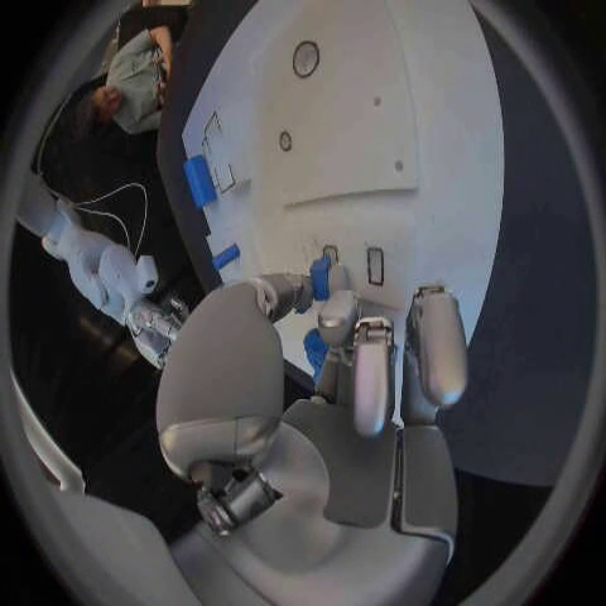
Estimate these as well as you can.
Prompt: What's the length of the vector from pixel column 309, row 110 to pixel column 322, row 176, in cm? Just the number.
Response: 3.9

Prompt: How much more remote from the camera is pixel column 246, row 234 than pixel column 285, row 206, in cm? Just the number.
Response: 5.4

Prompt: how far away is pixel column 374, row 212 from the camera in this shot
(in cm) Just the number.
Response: 10.3

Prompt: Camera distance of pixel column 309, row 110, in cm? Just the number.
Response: 8.7

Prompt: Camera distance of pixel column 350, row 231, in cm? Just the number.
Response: 11.8

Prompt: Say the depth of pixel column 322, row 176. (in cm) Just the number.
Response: 10.7

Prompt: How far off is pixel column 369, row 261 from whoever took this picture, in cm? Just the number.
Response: 11.8

